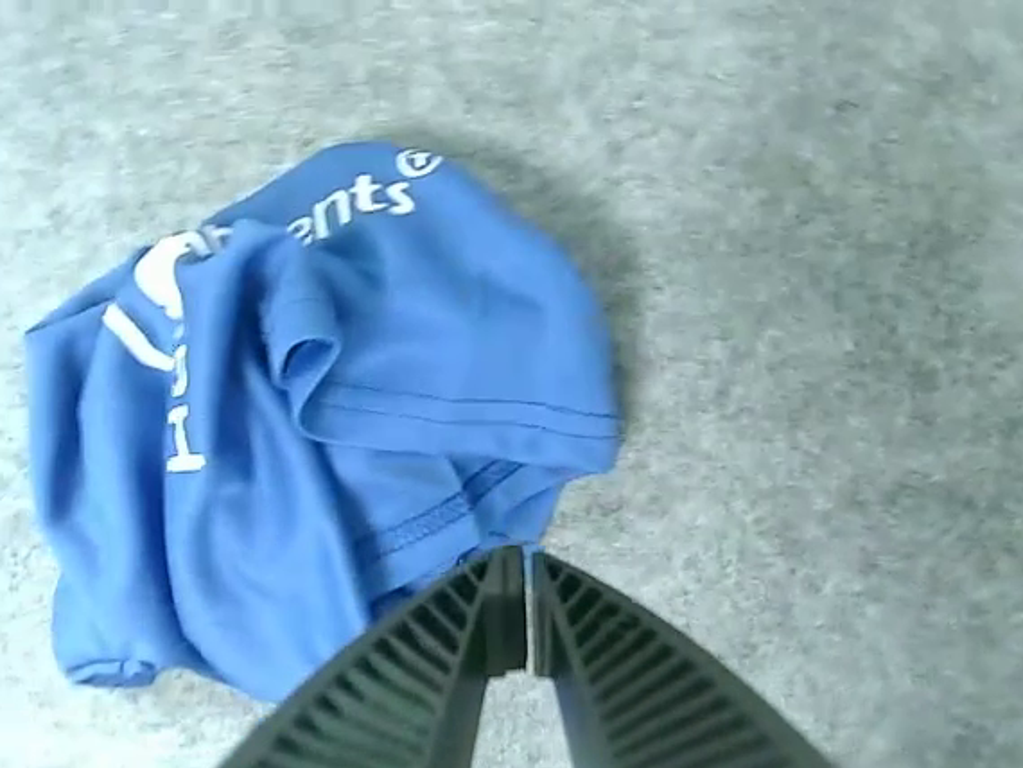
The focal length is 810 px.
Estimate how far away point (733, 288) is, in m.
0.262
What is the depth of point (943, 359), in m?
0.258
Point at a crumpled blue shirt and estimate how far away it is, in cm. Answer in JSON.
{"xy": [322, 411], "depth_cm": 22.3}
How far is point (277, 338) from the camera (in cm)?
20.2
